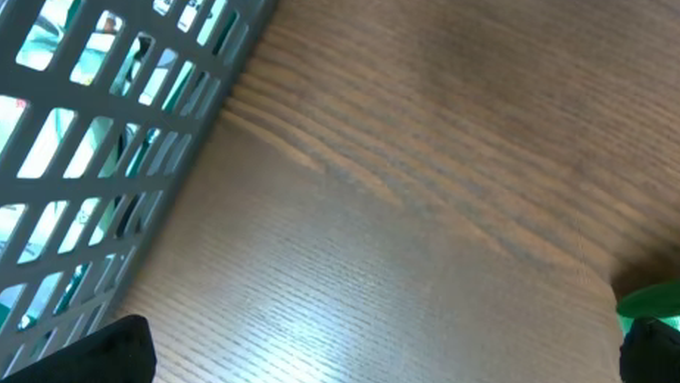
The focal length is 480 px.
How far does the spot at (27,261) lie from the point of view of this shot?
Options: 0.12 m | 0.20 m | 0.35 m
0.20 m

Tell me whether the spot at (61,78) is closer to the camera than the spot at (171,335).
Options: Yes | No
Yes

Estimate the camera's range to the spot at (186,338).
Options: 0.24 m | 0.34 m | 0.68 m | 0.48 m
0.34 m

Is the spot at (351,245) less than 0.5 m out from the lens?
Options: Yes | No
Yes

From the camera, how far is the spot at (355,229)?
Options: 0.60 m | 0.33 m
0.33 m

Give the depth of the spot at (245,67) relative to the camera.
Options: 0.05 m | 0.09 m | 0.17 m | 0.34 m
0.34 m

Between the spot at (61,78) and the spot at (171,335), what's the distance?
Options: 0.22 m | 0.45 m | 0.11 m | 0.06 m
0.22 m

